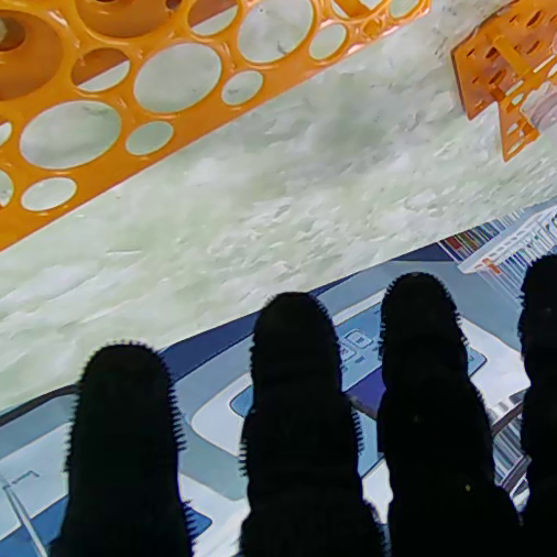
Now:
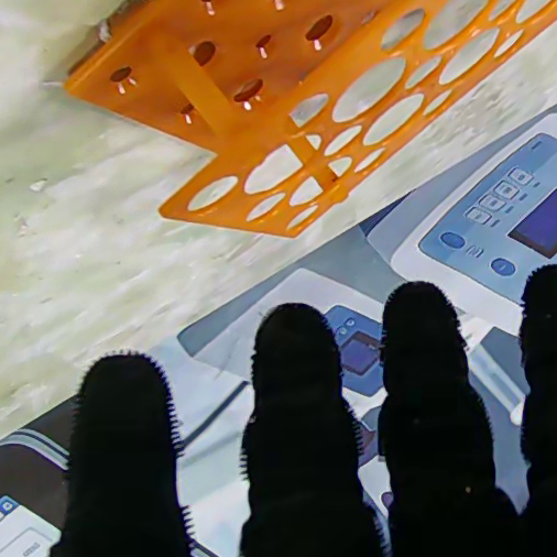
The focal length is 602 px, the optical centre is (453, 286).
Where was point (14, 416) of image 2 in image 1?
out of view
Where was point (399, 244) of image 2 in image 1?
[207, 400]
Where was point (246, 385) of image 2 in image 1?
out of view
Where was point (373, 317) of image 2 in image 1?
hidden
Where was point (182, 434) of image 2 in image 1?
out of view
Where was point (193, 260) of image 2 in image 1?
out of view
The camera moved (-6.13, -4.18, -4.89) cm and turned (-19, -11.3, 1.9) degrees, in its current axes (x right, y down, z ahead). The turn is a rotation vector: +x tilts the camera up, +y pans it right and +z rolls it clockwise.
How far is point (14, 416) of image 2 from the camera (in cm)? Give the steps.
In image 1: out of view, so can't triangulate
Depth: about 38.5 cm
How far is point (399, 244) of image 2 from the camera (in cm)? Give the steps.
In image 1: (207, 400)
Lens distortion: small
With the camera's turn undone = (207, 400) rotated by (19, 11.3, -1.9) degrees = (339, 203)
Disparity in x = 339 - 399 = -60 px
Pixels from centre = 339 - 453 = -114 px
Depth = (focal length * move right - pixels from centre * move ahead) / disparity = (602 * (-6.13) - (-114) * (-4.89)) / (-60) = (-3690.26 - 557.46) / (-60) = -4247.72 / (-60) = 70.8 cm
